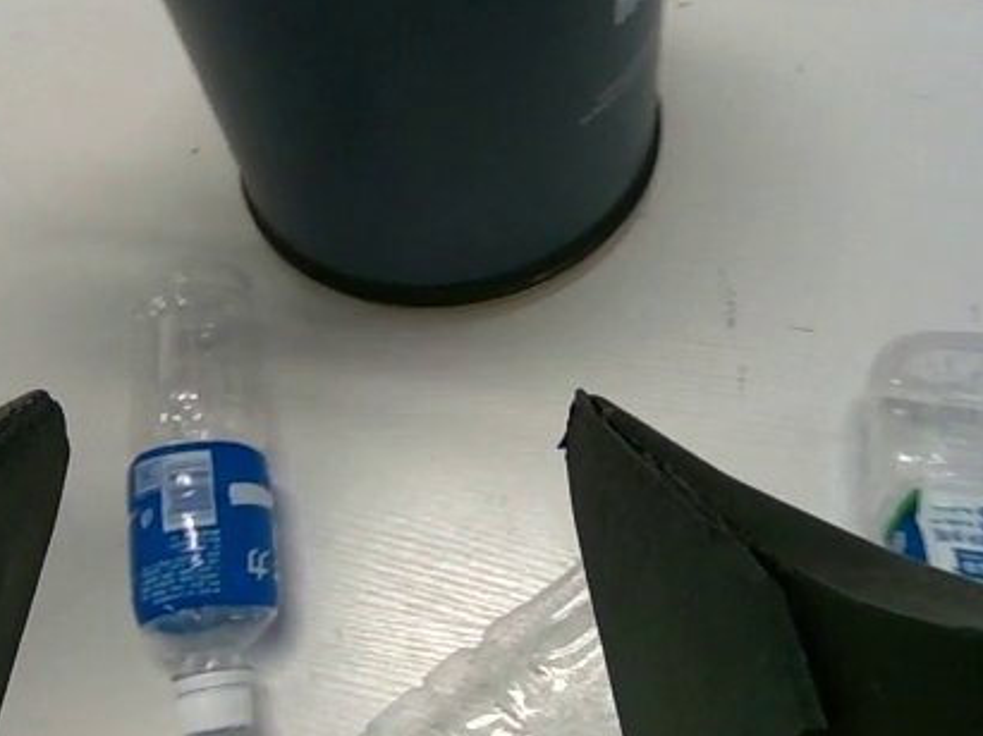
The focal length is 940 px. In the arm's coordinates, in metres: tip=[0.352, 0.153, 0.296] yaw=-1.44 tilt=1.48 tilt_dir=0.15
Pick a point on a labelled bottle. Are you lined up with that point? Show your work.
Labelled bottle: pixel (202, 491)
Going straight down, the gripper lands at: (480, 729)
Gap right in the image: about -0.106 m
Gap up in the image: about 0.087 m
Image right, in the arm's axes = (cos(yaw), sin(yaw)) = (cos(-1.44), sin(-1.44)) = (0.130, -0.991)
Image up, in the arm's axes = (-sin(yaw), cos(yaw)) = (0.991, 0.130)
Move = gap right * image right + gap up * image up = -0.106 * (0.130, -0.991) + 0.087 * (0.991, 0.130) = (0.072, 0.116) m
New position = tip + move = (0.352, 0.153) + (0.072, 0.116) = (0.424, 0.269) m
Distance to move = sqrt(0.072^2 + 0.116^2) = 0.137 m
Lined up (within 0.02 m)? 0.137 >= 0.02, so no
